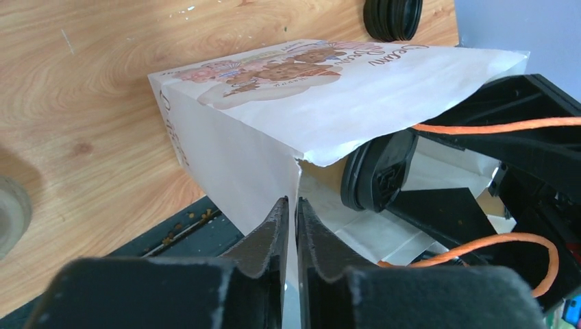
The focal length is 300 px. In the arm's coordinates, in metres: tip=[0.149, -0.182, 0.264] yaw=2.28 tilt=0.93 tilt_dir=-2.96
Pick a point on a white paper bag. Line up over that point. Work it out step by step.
White paper bag: at (273, 105)
Where the gripper would land: (248, 185)
Offset right in the picture ~ 0.001 m
Offset up in the picture ~ 0.049 m
Picture right, in the arm's axes = (cos(yaw), sin(yaw)) = (cos(2.28), sin(2.28)) = (-0.651, 0.759)
Picture up, in the arm's axes = (-sin(yaw), cos(yaw)) = (-0.759, -0.651)
Move = offset right * picture right + offset up * picture up = 0.001 * (-0.651, 0.759) + 0.049 * (-0.759, -0.651) = (-0.038, -0.031) m
New position = tip + move = (0.149, -0.182) + (-0.038, -0.031) = (0.111, -0.213) m
Distance to move = sqrt((-0.038)**2 + (-0.031)**2) = 0.049 m
Lined up before moving (within 0.02 m)? 0.049 >= 0.02, so no
